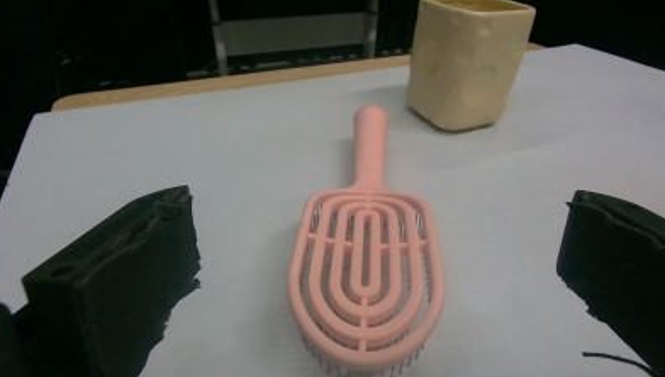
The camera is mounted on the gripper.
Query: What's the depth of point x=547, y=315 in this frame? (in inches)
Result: 7.8 inches
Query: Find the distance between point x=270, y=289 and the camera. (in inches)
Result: 8.2 inches
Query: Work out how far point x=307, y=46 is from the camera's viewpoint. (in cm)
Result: 182.7 centimeters
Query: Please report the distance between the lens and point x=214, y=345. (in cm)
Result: 18.2 centimeters
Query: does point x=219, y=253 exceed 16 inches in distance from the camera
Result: no
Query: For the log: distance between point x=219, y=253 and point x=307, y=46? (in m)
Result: 1.763 meters
